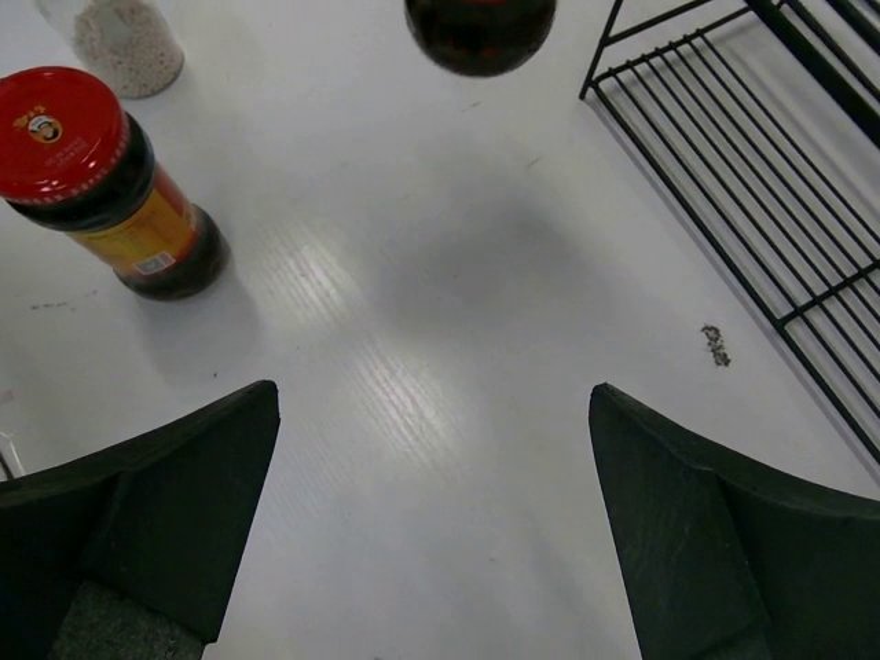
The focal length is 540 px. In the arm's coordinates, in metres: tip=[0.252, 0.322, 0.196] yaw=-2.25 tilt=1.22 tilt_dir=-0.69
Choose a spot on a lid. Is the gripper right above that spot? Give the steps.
Lid: at (62, 117)
Going straight down, the gripper lands at: (437, 462)
Gap right in the picture ≈ -0.161 m
Gap up in the picture ≈ 0.127 m
Picture right, in the arm's axes = (cos(yaw), sin(yaw)) = (cos(-2.25), sin(-2.25)) = (-0.628, -0.778)
Picture up, in the arm's axes = (-sin(yaw), cos(yaw)) = (0.778, -0.628)
Move = gap right × picture right + gap up × picture up = -0.161 × (-0.628, -0.778) + 0.127 × (0.778, -0.628) = (0.200, 0.046) m
Goal = tip + move = (0.252, 0.322) + (0.200, 0.046) = (0.452, 0.368) m
Length of the move = √(0.200² + 0.046²) = 0.205 m
Lined up (within 0.02 m)? 0.205 ≥ 0.02, so no
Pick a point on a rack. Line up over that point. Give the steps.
Rack: at (750, 113)
Going straight down, the gripper lands at: (437, 462)
Gap right in the picture ≈ 0.227 m
Gap up in the picture ≈ 0.252 m
Picture right, in the arm's axes = (cos(yaw), sin(yaw)) = (cos(-2.25), sin(-2.25)) = (-0.628, -0.778)
Picture up, in the arm's axes = (-sin(yaw), cos(yaw)) = (0.778, -0.628)
Move = gap right × picture right + gap up × picture up = 0.227 × (-0.628, -0.778) + 0.252 × (0.778, -0.628) = (0.053, -0.335) m
Goal = tip + move = (0.252, 0.322) + (0.053, -0.335) = (0.305, -0.013) m
Length of the move = √(0.053² + (-0.335)²) = 0.339 m
Lined up before the move (within 0.02 m)? 0.339 ≥ 0.02, so no
